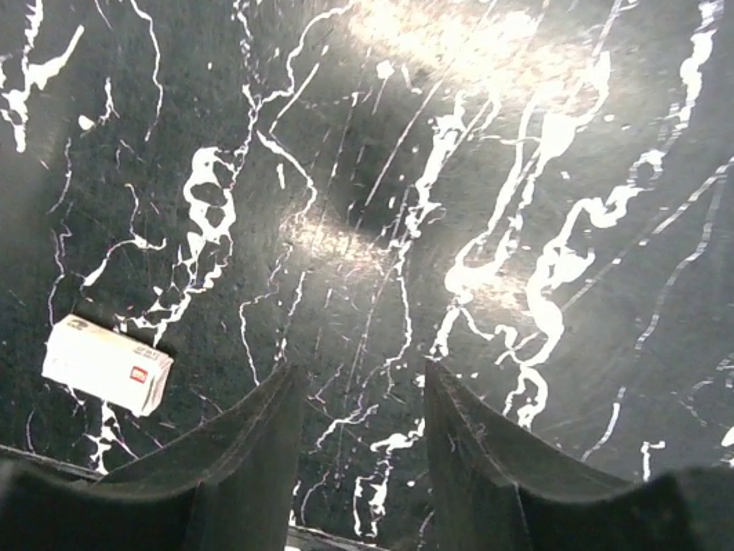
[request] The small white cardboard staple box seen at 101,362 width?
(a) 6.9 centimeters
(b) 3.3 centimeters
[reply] (b)
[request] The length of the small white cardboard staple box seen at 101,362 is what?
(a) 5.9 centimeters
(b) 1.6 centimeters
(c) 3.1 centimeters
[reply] (a)
